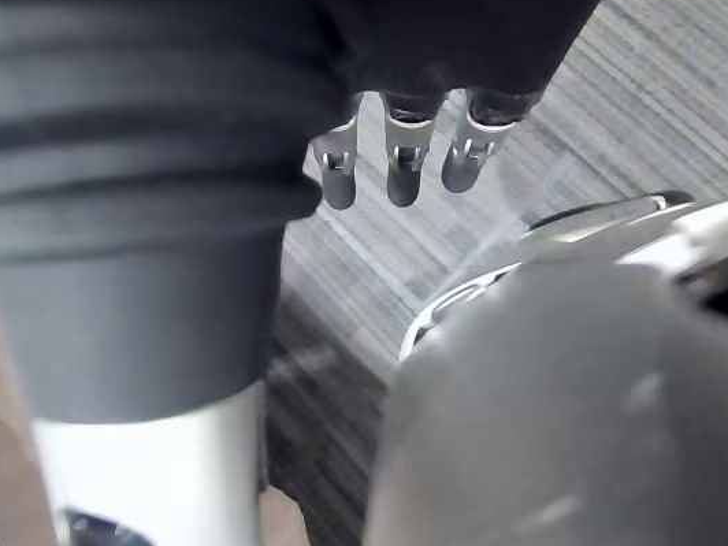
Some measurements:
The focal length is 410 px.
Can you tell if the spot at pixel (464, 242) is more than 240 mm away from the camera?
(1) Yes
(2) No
(1)
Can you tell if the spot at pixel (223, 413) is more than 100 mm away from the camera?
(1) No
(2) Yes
(1)
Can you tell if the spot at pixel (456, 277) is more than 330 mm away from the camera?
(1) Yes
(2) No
(1)
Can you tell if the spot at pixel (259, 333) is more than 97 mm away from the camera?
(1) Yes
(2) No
(2)
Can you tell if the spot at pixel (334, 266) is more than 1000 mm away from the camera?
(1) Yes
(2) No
(2)
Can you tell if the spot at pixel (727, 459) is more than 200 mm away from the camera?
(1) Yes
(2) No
(2)
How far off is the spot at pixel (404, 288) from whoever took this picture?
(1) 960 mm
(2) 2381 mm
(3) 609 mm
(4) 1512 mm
(3)
